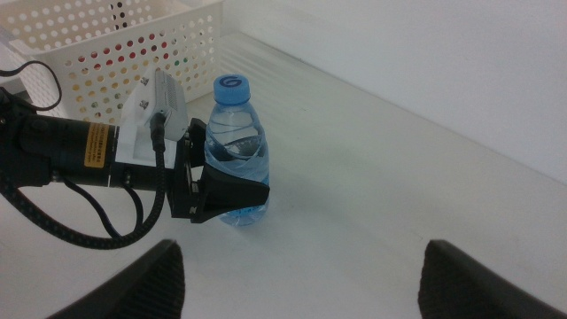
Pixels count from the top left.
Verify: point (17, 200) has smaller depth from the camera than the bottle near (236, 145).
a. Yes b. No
a
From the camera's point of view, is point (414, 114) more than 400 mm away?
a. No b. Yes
b
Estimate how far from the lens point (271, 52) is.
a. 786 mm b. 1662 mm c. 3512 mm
a
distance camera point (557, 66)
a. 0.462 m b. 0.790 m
a
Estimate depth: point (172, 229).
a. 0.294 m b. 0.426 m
b
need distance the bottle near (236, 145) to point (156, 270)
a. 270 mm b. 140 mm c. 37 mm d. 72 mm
a
